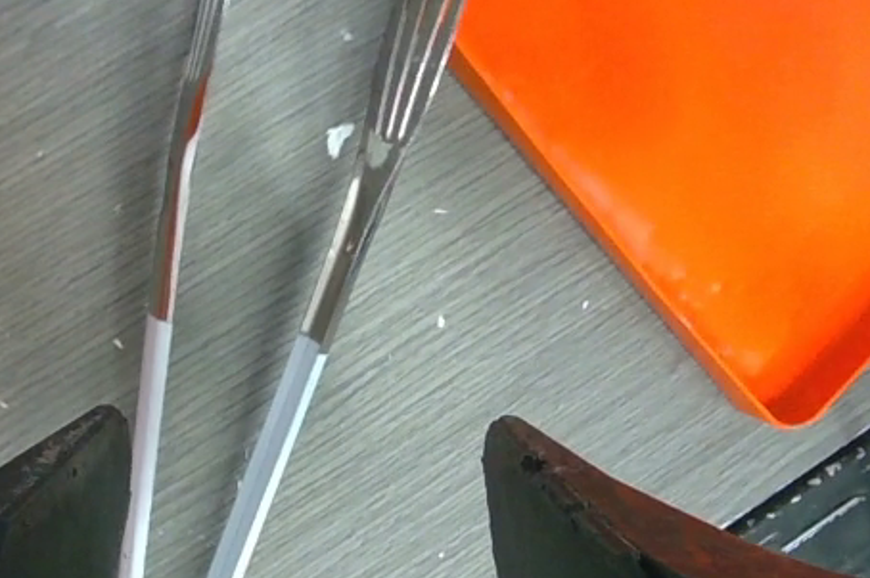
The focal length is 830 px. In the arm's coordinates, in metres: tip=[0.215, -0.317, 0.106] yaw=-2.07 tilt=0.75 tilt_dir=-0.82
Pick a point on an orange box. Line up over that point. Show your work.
Orange box: pixel (788, 117)
Going straight down, the gripper lands at: (220, 345)
Error right in the picture: about 0.187 m
Error up in the picture: about 0.067 m
Picture right, in the arm's axes = (cos(yaw), sin(yaw)) = (cos(-2.07), sin(-2.07)) = (-0.479, -0.878)
Picture up, in the arm's axes = (-sin(yaw), cos(yaw)) = (0.878, -0.479)
Move = error right * picture right + error up * picture up = 0.187 * (-0.479, -0.878) + 0.067 * (0.878, -0.479) = (-0.031, -0.196) m
New position = tip + move = (0.215, -0.317) + (-0.031, -0.196) = (0.184, -0.513) m
Distance to move = sqrt((-0.031)^2 + (-0.196)^2) = 0.198 m
Lined up to begin with (within 0.02 m)? 0.198 >= 0.02, so no
